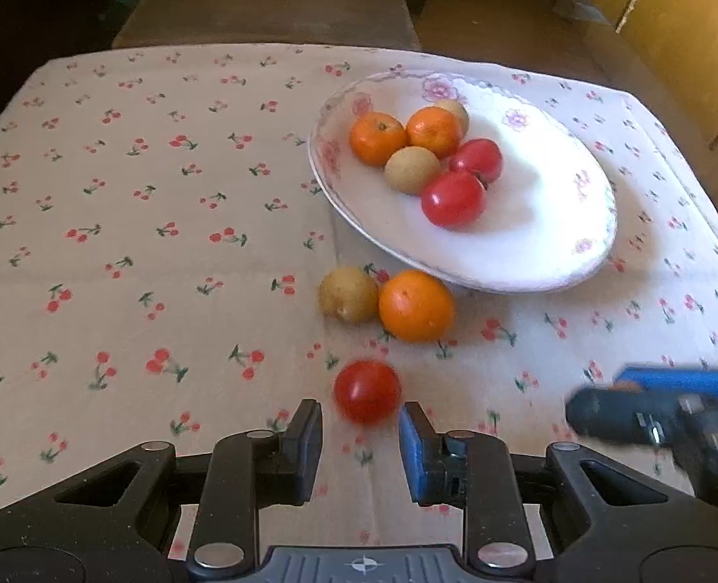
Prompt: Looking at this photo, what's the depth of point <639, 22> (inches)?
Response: About 32.4 inches.

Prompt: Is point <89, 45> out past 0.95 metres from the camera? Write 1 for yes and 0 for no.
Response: 0

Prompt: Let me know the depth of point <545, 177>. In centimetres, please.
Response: About 29.6 centimetres.

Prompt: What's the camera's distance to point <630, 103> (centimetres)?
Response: About 40.2 centimetres.

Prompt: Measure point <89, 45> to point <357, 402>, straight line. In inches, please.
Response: About 23.1 inches.

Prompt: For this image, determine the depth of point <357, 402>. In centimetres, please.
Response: About 18.9 centimetres.

